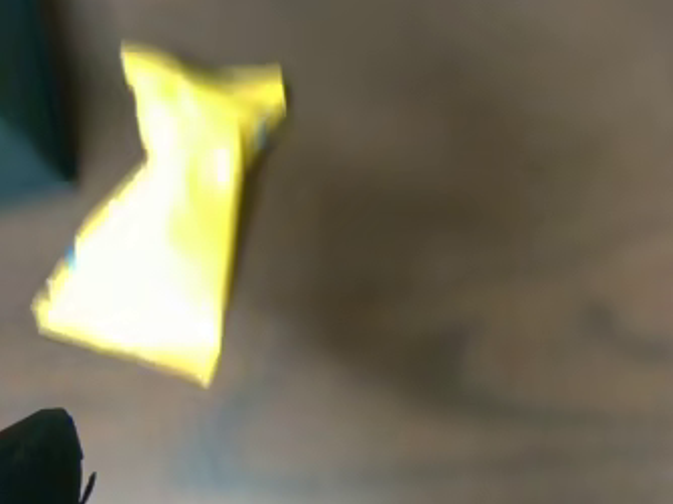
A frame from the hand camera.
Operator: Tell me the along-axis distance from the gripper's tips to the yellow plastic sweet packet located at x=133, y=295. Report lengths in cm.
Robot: Approx. 13.8 cm.
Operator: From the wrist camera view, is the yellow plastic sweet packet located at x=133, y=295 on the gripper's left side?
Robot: Yes.
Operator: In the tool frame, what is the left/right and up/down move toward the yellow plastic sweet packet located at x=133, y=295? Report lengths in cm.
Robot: 9.6 cm to the left and 5.6 cm down.
